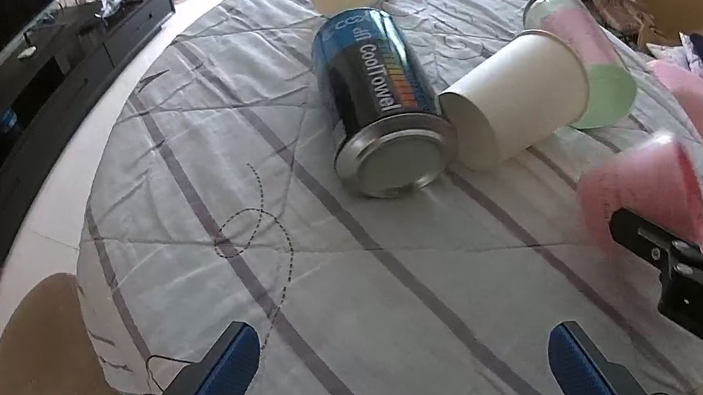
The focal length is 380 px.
width of the dark CoolTowel tin can: 5.4cm
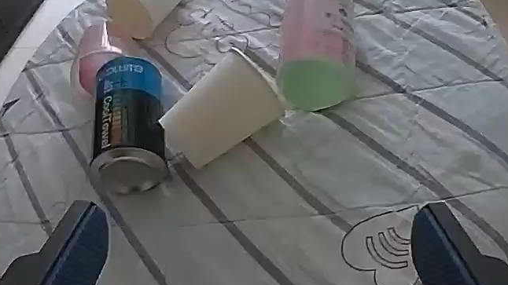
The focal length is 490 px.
width of the blue-and-black metal can: 5.7cm
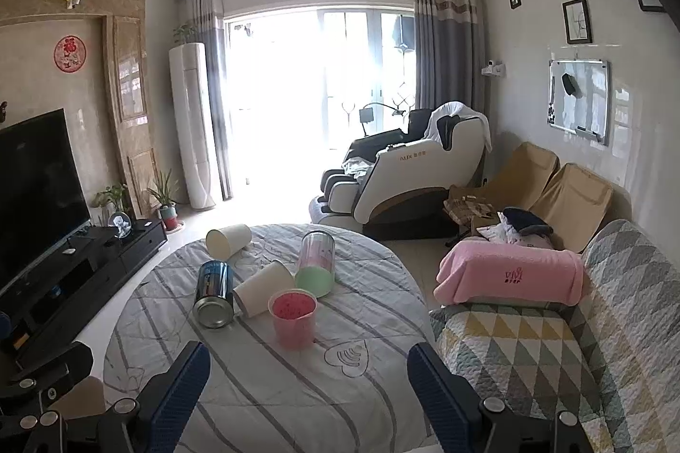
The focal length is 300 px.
width of the pink cup at <292, 309>: 5.2cm
